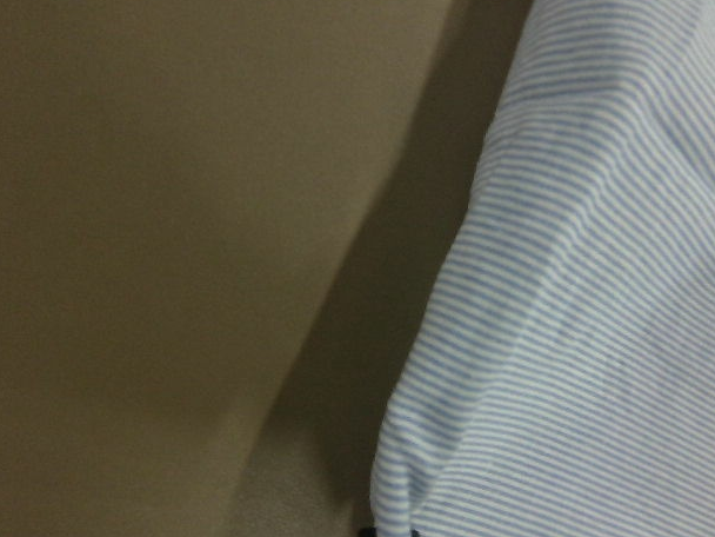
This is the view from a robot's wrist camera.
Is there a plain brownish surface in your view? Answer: Yes, there is.
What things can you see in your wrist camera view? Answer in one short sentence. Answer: I can see a blue-and-white striped cloth and a plain brownish surface with a shadow on it.
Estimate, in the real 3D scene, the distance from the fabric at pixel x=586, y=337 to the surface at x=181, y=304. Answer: 13.1 centimetres
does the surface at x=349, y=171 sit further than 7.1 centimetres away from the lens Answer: yes
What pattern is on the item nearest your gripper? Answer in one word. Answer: Stripes
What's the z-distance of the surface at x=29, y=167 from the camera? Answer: 13.3 centimetres
